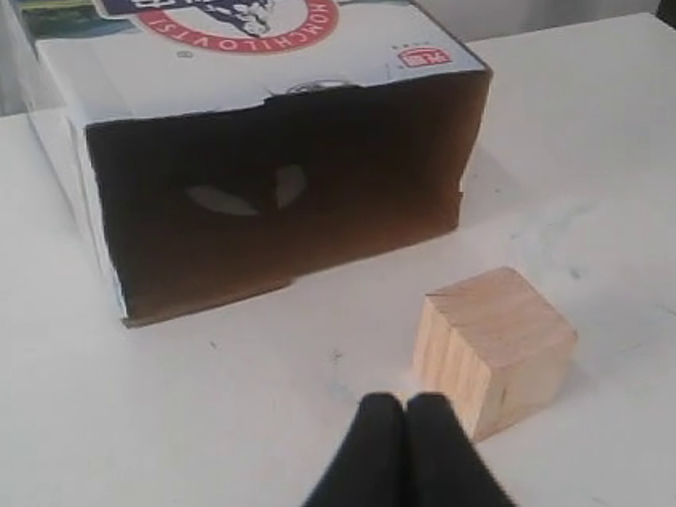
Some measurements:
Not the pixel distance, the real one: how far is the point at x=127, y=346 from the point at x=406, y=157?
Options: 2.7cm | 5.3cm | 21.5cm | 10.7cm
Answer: 21.5cm
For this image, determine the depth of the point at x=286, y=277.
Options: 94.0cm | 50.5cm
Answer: 50.5cm
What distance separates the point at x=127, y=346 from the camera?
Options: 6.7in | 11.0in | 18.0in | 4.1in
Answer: 18.0in
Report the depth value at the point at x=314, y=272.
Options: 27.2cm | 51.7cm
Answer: 51.7cm
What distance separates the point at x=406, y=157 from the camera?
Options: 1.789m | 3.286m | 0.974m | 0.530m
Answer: 0.530m
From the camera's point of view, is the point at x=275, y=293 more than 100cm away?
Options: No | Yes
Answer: No
